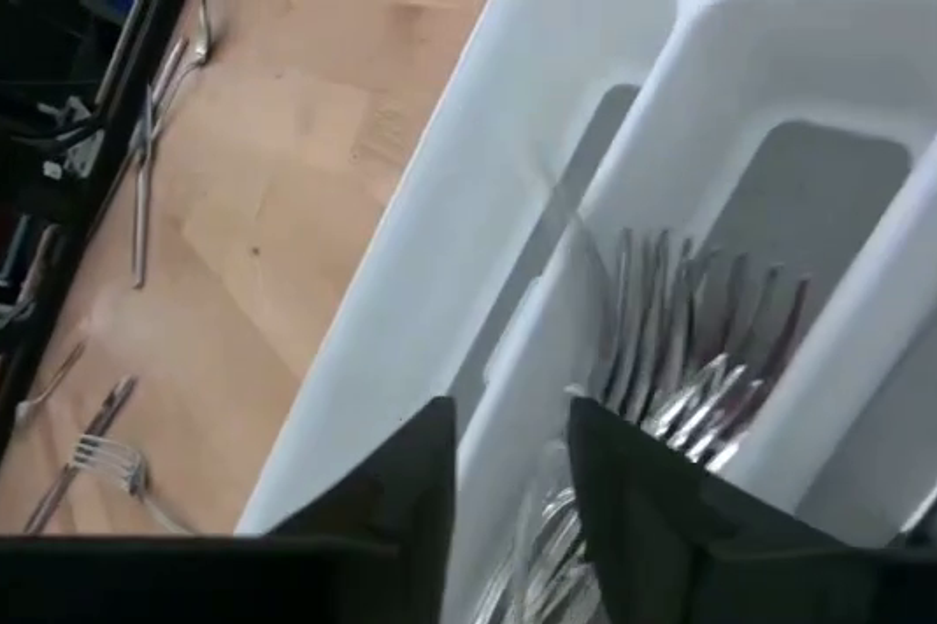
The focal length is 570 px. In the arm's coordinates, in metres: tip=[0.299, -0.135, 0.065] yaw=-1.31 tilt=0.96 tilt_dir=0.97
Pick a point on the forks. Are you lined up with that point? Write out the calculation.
Forks: at (686, 335)
Spot straight below the gripper: (648, 438)
Error right in the picture ~ 0.013 m
Error up in the picture ~ 0.026 m
Picture right, in the arm's axes = (cos(yaw), sin(yaw)) = (cos(-1.31), sin(-1.31)) = (0.258, -0.966)
Picture up, in the arm's axes = (-sin(yaw), cos(yaw)) = (0.966, 0.258)
Move = error right * picture right + error up * picture up = 0.013 * (0.258, -0.966) + 0.026 * (0.966, 0.258) = (0.028, -0.006) m
Target = tip + move = (0.299, -0.135) + (0.028, -0.006) = (0.327, -0.141) m
Length of the move = sqrt(0.028**2 + (-0.006)**2) = 0.029 m
Lined up (within 0.02 m)? 0.029 >= 0.02, so no
